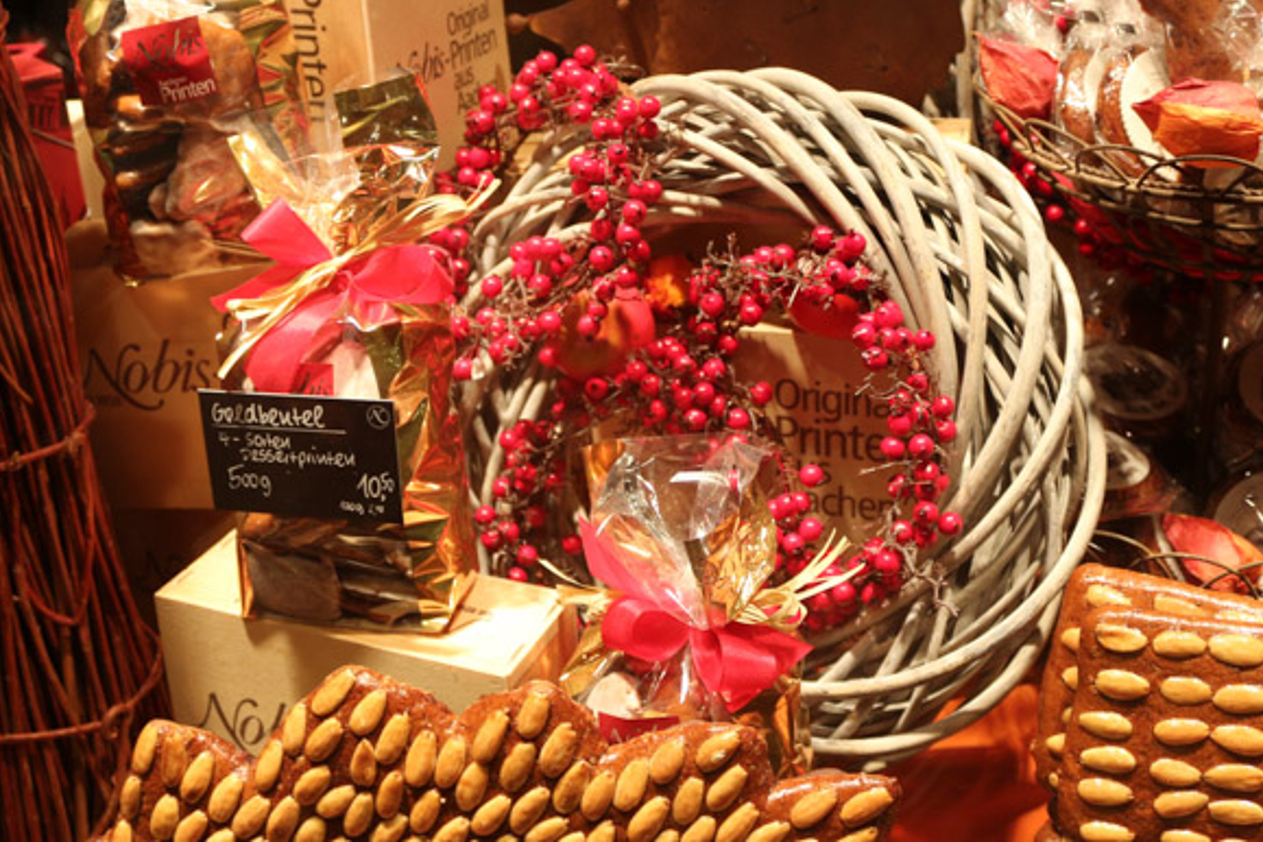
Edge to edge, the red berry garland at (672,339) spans 23.5 cm.
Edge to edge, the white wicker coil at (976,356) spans 33.1 cm.
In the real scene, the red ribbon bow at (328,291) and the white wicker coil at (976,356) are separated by 31.4 cm, point to point.
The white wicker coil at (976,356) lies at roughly 107.2 cm from the camera.
